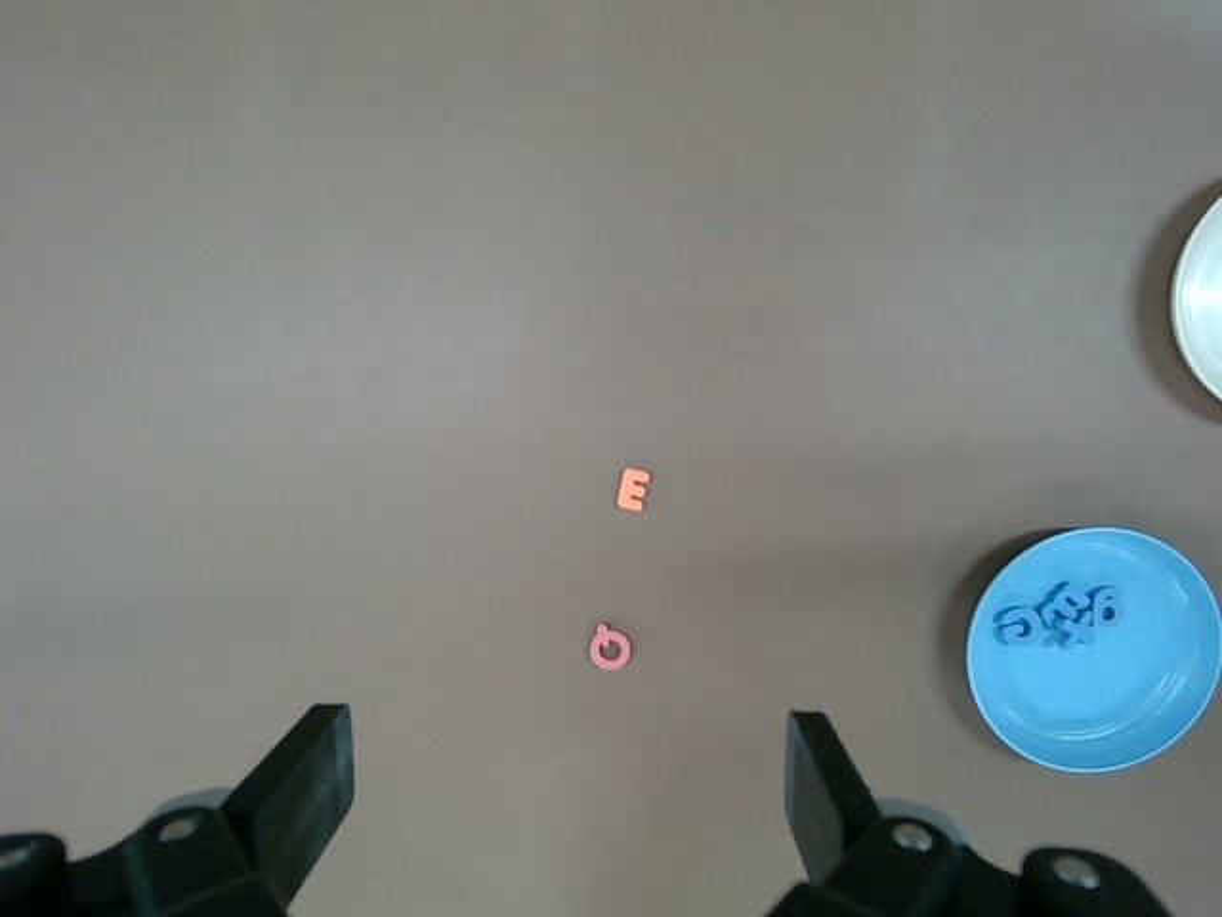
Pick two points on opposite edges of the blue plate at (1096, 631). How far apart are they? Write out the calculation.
Real size ≈ 19.7 cm
Edges: (1094, 528), (1094, 770)
Size in the image = 770 − 528 = 242 px
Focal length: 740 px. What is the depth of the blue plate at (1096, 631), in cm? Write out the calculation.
Distance from the camera = focal length × real size / size in the image = 740 × 19.7 / 242 = 60.2 cm
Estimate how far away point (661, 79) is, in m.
0.565
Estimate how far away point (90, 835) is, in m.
0.638
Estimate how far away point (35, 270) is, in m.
0.591
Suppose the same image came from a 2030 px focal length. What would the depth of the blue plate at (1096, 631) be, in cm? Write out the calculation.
Distance from the camera = focal length × real size / size in the image = 2030 × 19.7 / 242 = 165.3 cm
